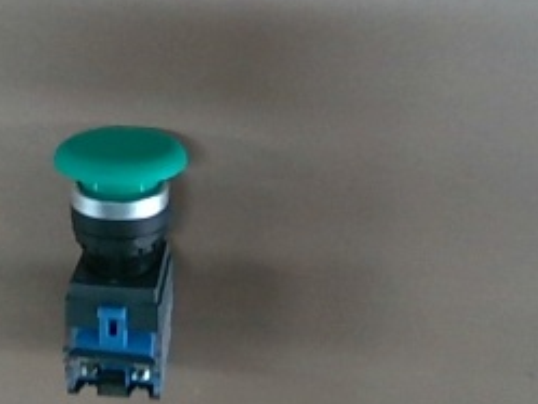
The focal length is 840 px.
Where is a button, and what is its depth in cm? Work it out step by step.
Pixel: (119, 271)
Opposite edges: (107, 393), (123, 128)
Apparent span = √((123 − 107)² + (393 − 128)²) = 265 px
Real span ≈ 8.2 cm
Distance from the camera = focal length × real span / apparent span = 840 × 8.2 / 265 = 26.0 cm
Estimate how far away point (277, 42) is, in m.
0.26
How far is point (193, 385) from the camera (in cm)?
29.2
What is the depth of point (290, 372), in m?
0.29
